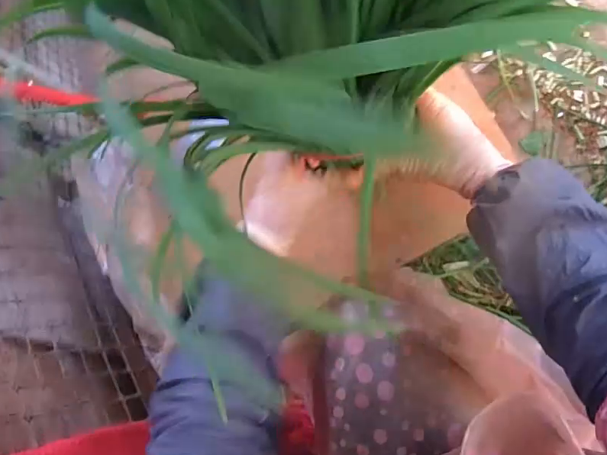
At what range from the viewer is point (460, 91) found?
50.1cm

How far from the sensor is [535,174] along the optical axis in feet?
1.039

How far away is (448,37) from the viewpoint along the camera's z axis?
11.3 cm

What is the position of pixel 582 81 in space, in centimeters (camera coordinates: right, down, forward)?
(47.2, -25.5, 67.7)

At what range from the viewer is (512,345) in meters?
0.492

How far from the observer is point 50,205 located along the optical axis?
29.63 inches

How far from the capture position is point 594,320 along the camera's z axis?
257 mm

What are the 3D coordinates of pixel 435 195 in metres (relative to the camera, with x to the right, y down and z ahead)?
(0.146, -0.036, 0.505)

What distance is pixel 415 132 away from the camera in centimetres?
37.3

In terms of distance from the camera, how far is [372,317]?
1.321 feet

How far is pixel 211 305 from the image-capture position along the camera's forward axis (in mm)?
370
